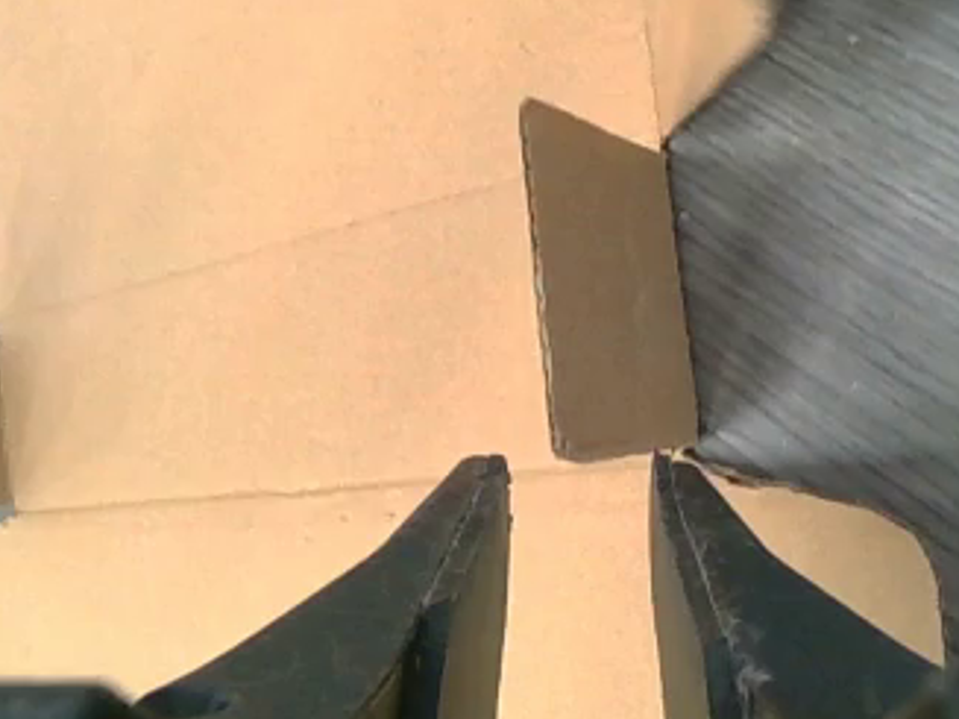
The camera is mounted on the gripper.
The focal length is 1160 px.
- fingertips to the cardboard at x=200, y=115 along approach axis (metres): 0.159
- the cardboard at x=200, y=115 side relative to gripper (left/right): left
